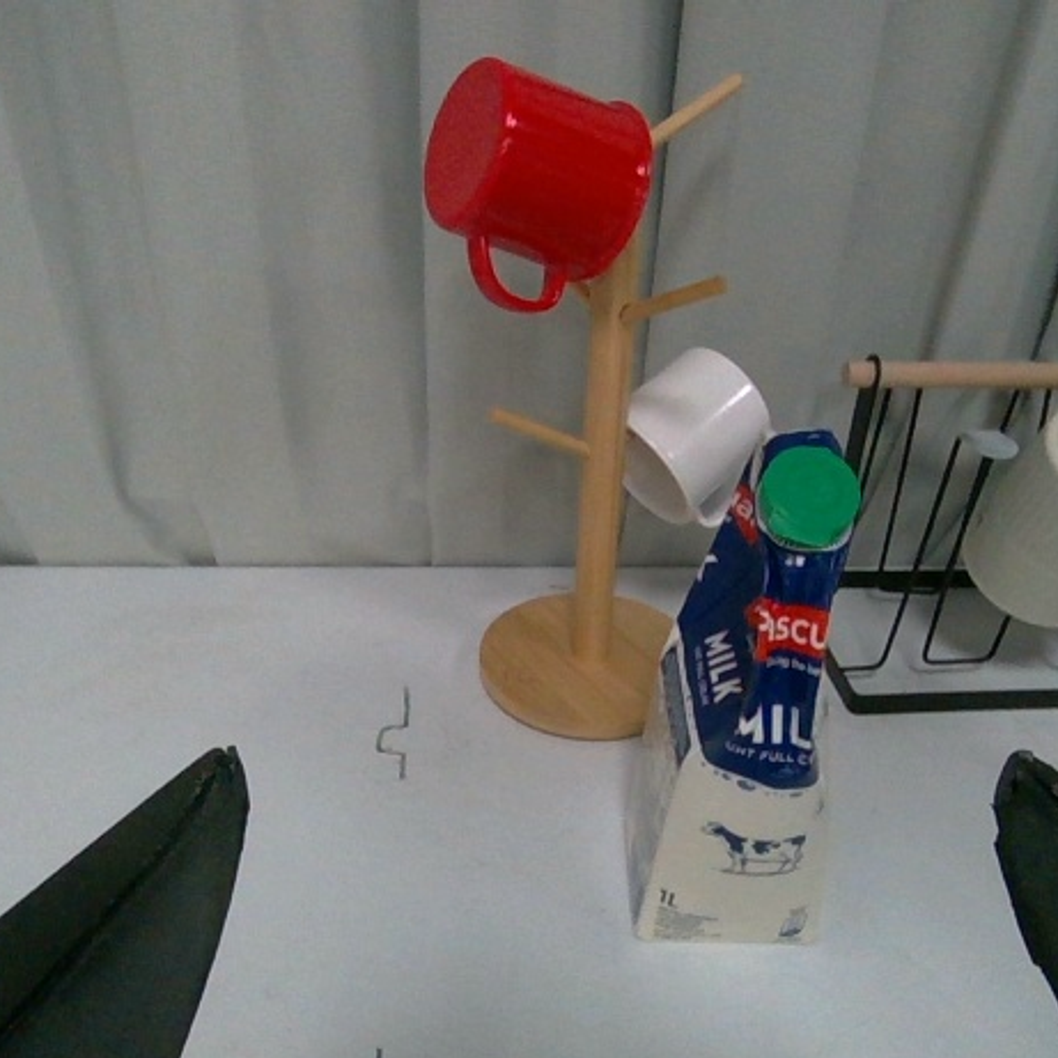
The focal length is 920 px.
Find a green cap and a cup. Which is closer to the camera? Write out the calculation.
Green cap: pixel (808, 499), depth: about 27.5 cm
Cup: pixel (538, 170), depth: about 33.9 cm
Compare the depths: 27.5 < 33.9
Closer: green cap
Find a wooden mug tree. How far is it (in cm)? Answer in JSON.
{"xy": [570, 659], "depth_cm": 51.6}
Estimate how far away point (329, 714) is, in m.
0.494
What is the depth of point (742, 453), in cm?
46.6
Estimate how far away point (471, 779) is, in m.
0.455
